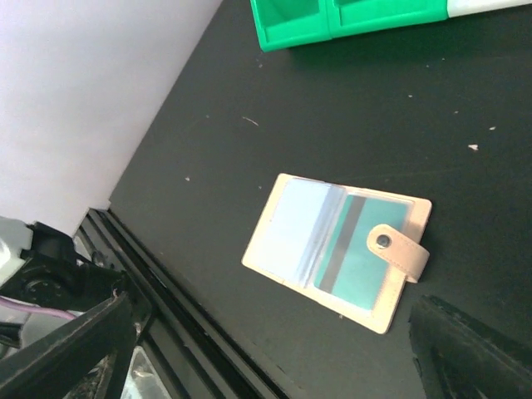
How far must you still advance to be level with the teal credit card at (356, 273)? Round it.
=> 5 in
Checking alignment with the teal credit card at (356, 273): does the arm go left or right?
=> right
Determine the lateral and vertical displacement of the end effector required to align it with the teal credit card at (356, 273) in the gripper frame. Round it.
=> 3 in to the right; 4 in down
